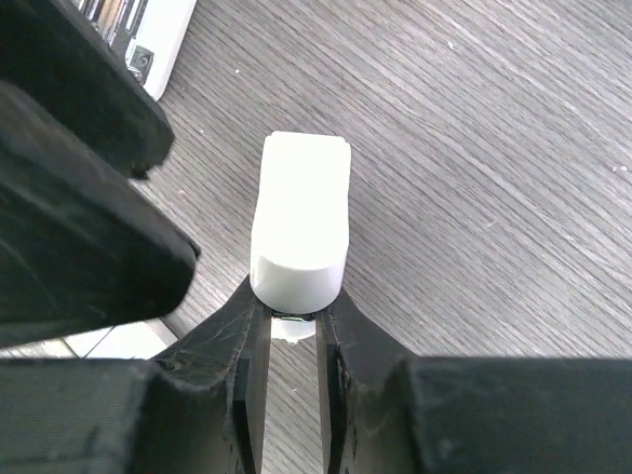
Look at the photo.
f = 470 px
distance camera the spot at pixel 390,30
Roughly is fine. 7 in.
Find the difference in distance from the camera, the spot at pixel 417,14 versus the spot at pixel 32,86. Roughly is fine. 4 in.
Give the 3D distance separating the spot at pixel 597,150 and the spot at pixel 417,14. Roughly is fine. 3 in.
